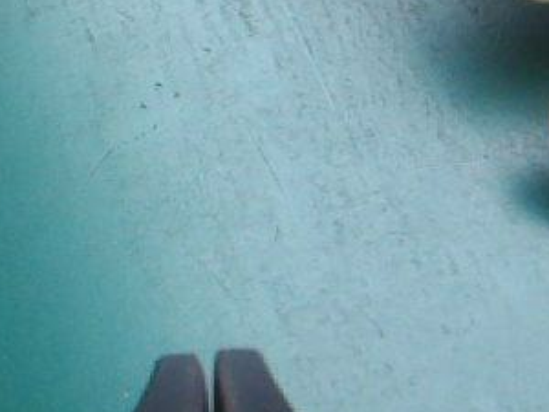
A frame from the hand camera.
Estimate the camera's range to pixel x=436, y=59. Tell me briefly.
Close to 43.7 cm.
Please tell me the depth of pixel x=194, y=244 as seen from the camera. Tell me briefly.
Maybe 39.7 cm.
From this vantage point, how far off is pixel x=377, y=24? Tell me briefly.
44.5 cm, roughly.
Say the depth of pixel x=357, y=246. Answer in a sentence.
Its depth is about 39.8 cm.
Please tell me the depth of pixel x=52, y=346 as seen from the camera. Tell me briefly.
Close to 37.7 cm.
From where this photo was taken, how far away is pixel x=83, y=323? Tell me briefly.
Looks like 38.2 cm.
dist pixel x=377, y=24 to pixel x=436, y=59? Tell me briefly.
Approximately 3.3 cm.
How far is pixel x=355, y=114 from where the picture was taken? Answer in a sentence.
The depth is 42.5 cm.
